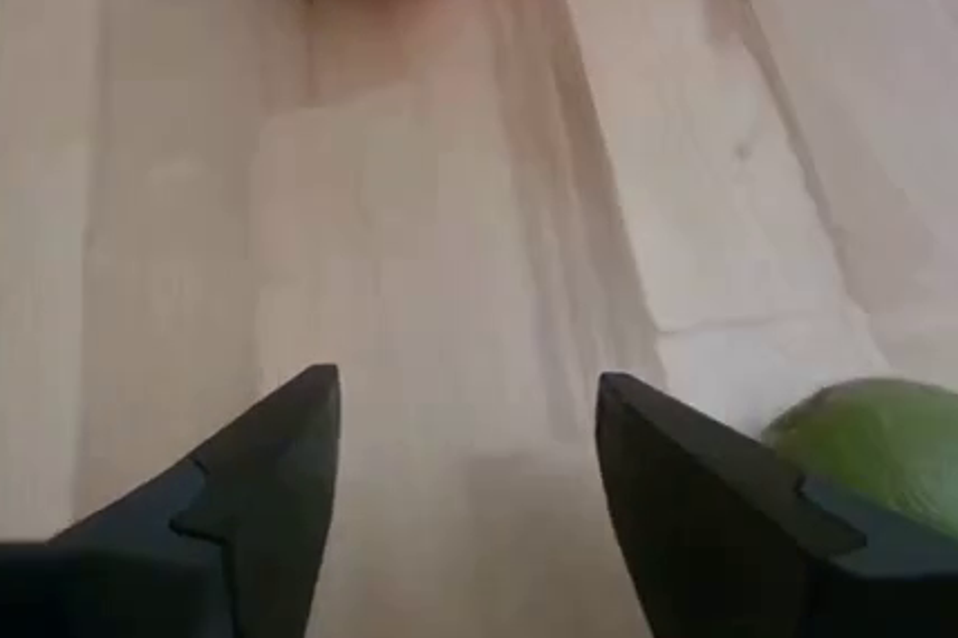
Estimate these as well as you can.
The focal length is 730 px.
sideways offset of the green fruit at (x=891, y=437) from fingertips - 2.7in right
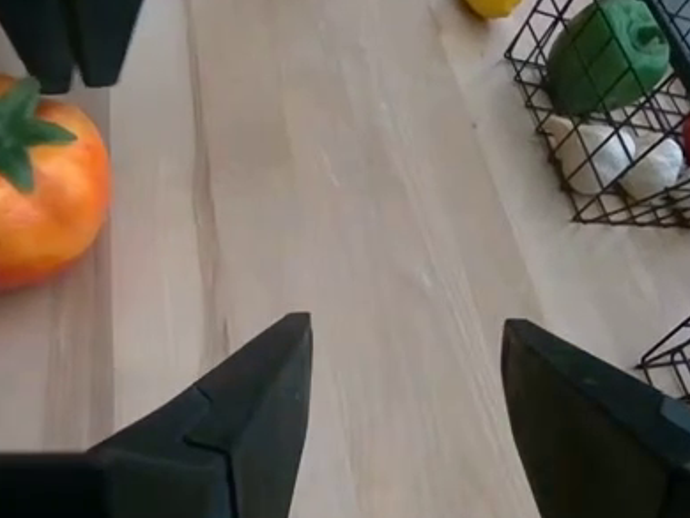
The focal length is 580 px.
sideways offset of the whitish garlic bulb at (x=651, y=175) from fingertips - 7.5in right
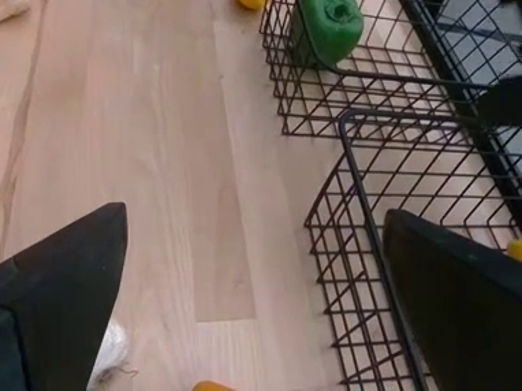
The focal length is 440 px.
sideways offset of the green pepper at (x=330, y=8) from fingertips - 4.3in right
